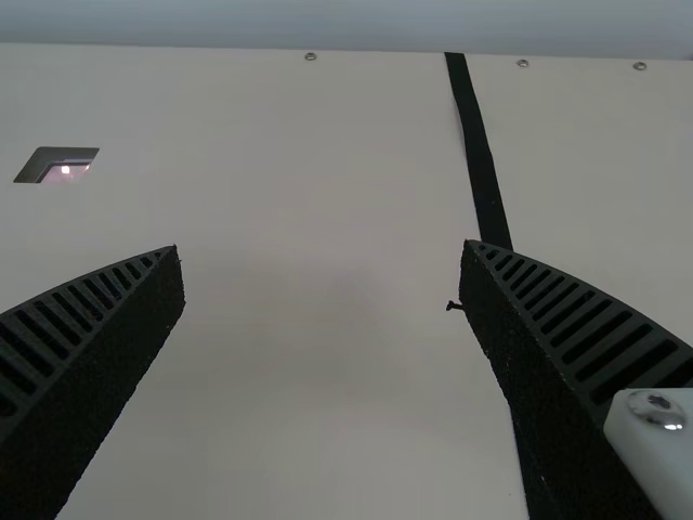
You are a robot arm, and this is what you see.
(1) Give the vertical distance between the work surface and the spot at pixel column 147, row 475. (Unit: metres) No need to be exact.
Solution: 0.00
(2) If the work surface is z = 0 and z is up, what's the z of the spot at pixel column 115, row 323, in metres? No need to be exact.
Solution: 0.19
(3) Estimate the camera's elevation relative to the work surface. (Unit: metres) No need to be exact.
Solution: 0.27
